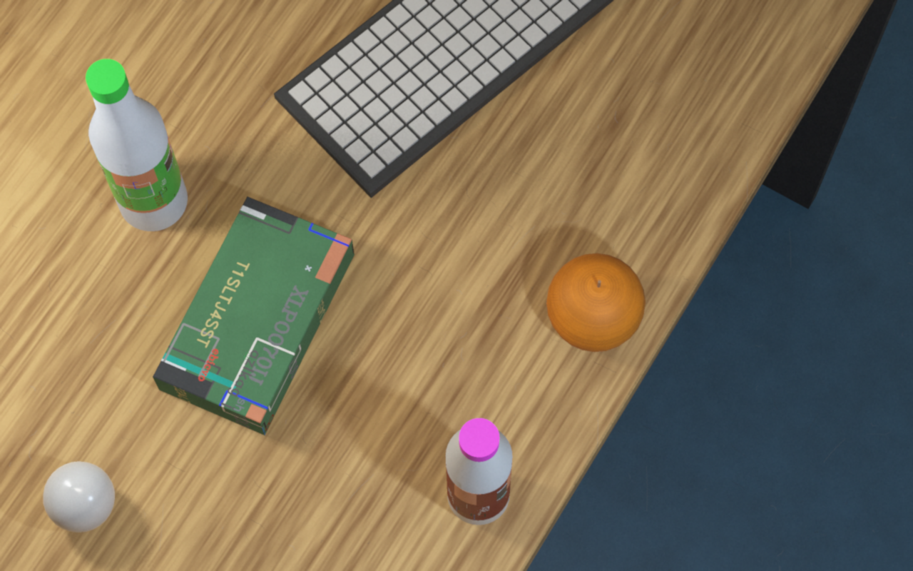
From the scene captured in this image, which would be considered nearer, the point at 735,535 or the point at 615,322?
the point at 615,322

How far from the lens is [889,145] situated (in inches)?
92.49

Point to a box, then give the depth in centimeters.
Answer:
(254,315), 158.0 centimeters

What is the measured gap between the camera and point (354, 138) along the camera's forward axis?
5.447 feet

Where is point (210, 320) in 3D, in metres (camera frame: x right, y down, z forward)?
(-0.204, 0.029, 1.578)

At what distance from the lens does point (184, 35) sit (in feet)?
5.631

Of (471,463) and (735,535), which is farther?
(735,535)

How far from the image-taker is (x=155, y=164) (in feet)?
5.058

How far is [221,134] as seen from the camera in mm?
1680

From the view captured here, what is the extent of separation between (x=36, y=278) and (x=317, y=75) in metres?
0.300

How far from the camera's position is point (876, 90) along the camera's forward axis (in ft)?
7.798

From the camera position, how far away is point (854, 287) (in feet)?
7.489

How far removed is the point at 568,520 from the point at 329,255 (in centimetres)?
69.5

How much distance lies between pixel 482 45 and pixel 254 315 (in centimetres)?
32.4

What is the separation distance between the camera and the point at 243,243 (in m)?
1.603

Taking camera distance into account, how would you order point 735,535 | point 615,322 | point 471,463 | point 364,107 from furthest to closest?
point 735,535 → point 364,107 → point 615,322 → point 471,463

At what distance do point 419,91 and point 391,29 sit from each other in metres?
0.066

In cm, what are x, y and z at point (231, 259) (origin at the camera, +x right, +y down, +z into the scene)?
(-18.8, -2.2, 159.8)
